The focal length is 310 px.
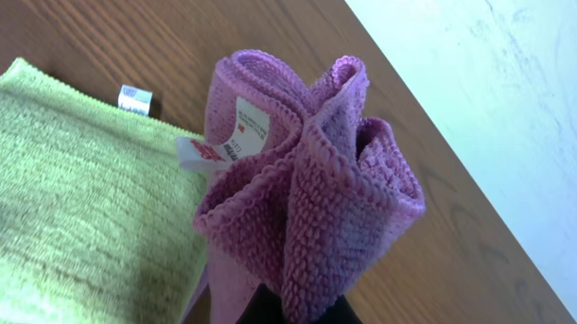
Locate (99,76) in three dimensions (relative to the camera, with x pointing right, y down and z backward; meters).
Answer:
(-0.151, -0.068, -0.246)

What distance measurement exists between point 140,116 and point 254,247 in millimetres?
179

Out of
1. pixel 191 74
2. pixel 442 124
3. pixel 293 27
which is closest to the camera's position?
pixel 191 74

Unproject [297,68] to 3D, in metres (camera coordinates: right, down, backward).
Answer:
(0.011, -0.114, -0.373)

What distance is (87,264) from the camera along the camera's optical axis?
5.47 inches

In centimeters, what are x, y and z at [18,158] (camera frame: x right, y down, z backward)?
(-13.1, -0.2, -14.9)

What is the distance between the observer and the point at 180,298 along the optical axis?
17.2cm

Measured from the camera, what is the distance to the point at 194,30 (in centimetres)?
30.4

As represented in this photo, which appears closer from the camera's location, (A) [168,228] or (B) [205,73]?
(A) [168,228]

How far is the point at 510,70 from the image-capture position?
449mm

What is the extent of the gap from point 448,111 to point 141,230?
1.734 feet

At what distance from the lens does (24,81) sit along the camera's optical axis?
0.192 m

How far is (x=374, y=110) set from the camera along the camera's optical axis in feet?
1.447

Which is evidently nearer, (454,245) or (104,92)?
(104,92)

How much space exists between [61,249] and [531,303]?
779 mm

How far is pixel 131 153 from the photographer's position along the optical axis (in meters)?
0.177

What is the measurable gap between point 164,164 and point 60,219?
0.060 metres

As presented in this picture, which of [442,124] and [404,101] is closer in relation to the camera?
[404,101]

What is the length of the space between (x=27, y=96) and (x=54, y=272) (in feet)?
0.387

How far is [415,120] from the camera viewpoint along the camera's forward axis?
501 millimetres

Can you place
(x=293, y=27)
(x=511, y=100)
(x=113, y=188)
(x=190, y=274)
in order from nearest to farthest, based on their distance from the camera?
(x=113, y=188) → (x=190, y=274) → (x=293, y=27) → (x=511, y=100)

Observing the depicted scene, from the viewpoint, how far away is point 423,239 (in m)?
0.442

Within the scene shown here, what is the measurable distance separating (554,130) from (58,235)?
2.053 feet
